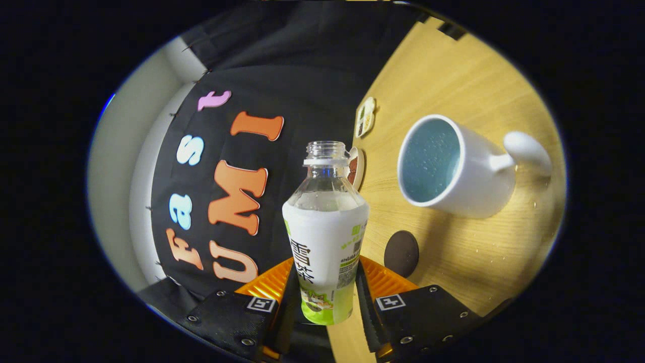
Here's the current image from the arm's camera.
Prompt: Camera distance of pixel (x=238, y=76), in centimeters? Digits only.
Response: 76.6

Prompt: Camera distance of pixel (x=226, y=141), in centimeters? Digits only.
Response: 71.3

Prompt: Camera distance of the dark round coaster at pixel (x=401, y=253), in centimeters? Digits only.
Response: 21.6

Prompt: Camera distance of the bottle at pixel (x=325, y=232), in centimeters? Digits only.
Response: 8.6

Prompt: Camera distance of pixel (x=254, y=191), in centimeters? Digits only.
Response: 69.6

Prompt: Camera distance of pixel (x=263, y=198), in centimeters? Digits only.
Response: 70.5

